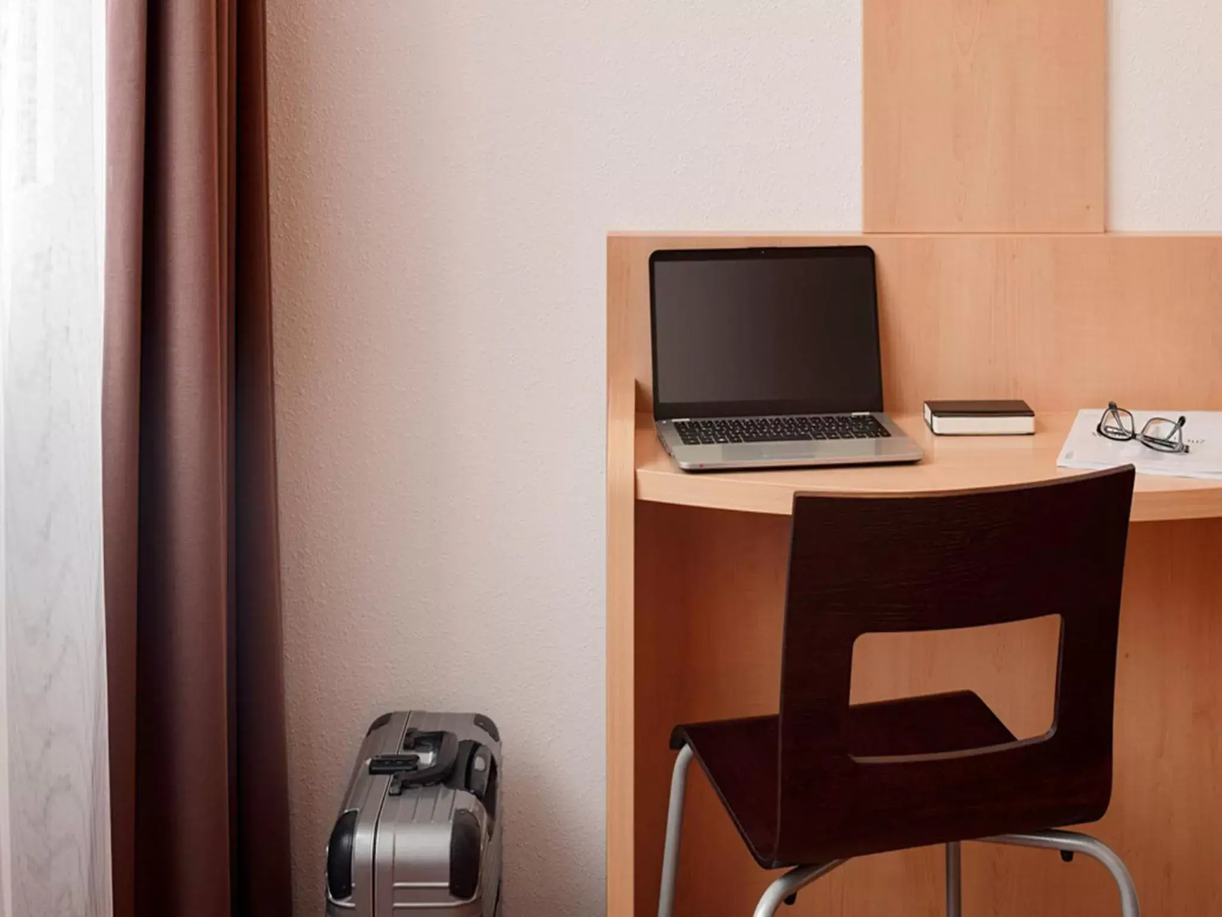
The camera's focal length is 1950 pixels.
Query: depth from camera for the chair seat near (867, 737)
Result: About 245.3 cm.
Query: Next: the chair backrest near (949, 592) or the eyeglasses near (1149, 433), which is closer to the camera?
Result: The chair backrest is in front.
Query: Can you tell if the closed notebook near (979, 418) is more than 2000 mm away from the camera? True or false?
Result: True.
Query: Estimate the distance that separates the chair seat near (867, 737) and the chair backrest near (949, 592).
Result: It comes to 41.6 cm.
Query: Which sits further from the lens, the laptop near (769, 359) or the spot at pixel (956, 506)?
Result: The laptop near (769, 359) is farther.
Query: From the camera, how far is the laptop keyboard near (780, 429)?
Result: Looks like 258.4 cm.
